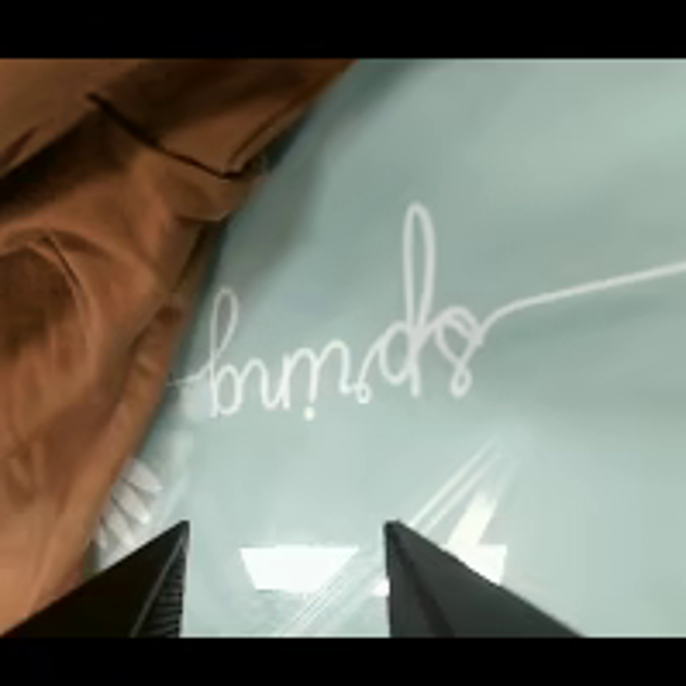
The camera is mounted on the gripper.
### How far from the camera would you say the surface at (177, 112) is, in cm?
Roughly 19.1 centimetres from the viewpoint.

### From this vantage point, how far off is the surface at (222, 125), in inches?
Depth: 7.5 inches.

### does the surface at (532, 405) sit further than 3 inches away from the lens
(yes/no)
Yes

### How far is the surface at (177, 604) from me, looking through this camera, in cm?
Somewhere near 17.5 centimetres.

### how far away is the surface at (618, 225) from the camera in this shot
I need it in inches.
It's roughly 6.2 inches from the lens.

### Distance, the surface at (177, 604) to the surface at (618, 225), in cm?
Just about 12.3 centimetres.

